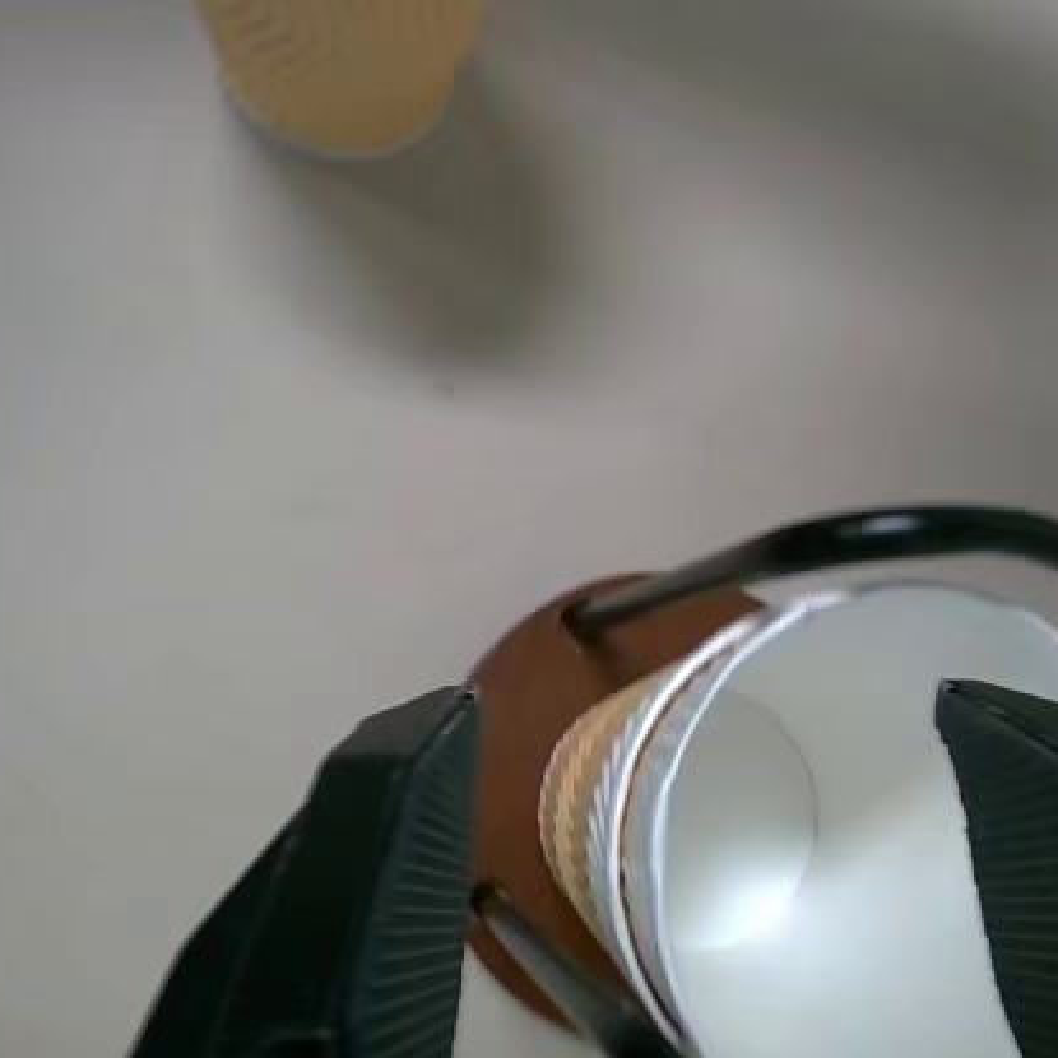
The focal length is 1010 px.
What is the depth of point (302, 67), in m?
0.19
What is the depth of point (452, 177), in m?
0.24
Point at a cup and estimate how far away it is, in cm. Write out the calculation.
Position in the image: (347, 77)
Opposite edges: (225, 77), (452, 77)
Size in the image = 452 - 225 = 227 px
Real size ≈ 4.6 cm
Depth = focal length · real size / size in the image = 1010 · 4.6 / 227 = 20.5 cm
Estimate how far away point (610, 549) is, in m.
0.24
